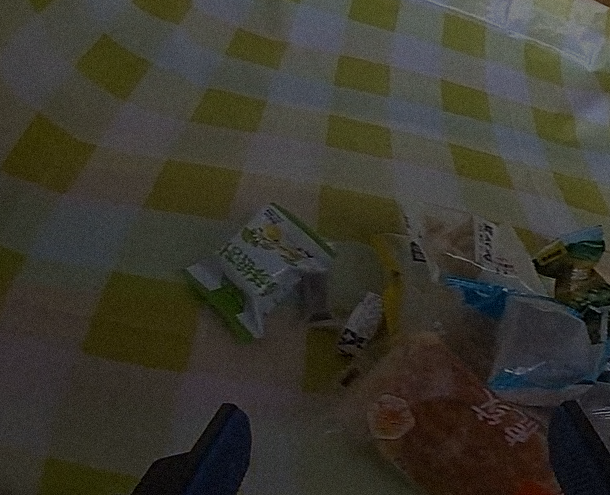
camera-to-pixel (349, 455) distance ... 212 mm
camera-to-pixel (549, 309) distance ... 188 mm
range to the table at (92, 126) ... 351 mm
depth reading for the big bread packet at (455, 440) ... 172 mm
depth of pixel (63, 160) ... 322 mm
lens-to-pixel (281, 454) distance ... 208 mm
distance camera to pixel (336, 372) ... 246 mm
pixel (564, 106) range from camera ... 527 mm
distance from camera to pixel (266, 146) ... 384 mm
